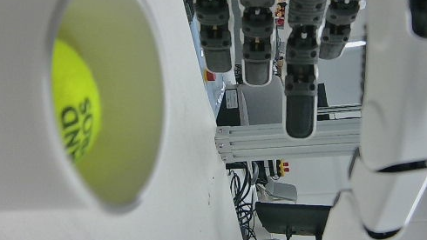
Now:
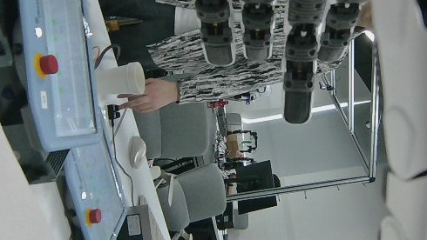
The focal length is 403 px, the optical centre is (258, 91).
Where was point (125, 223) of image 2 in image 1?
[223, 97]
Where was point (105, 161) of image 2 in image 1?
hidden
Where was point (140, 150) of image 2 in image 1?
hidden
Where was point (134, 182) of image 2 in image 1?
hidden
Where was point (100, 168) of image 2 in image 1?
hidden
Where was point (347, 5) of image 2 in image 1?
on the gripper
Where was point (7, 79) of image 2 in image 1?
out of view
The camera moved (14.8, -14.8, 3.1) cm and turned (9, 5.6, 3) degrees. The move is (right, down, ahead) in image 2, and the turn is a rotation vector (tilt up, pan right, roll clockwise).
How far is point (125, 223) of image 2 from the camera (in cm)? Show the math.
In image 1: (223, 97)
Lens distortion: small
With the camera's turn undone = (223, 97) rotated by (-9, -5.6, -3) degrees = (184, 164)
Shift in x = 184 - 125 = 59 px
Pixels from centre = 184 - 258 = -74 px
Depth = (focal length × move right - pixels from centre × move ahead) / shift = (403 × 14.8 - (-74) × 3.1) / 59 = (5964.4 - (-229.4)) / 59 = 6193.8 / 59 = 105.0 cm
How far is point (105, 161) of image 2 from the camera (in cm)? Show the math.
In image 1: hidden, so can't triangulate
Depth ≈ 97.0 cm
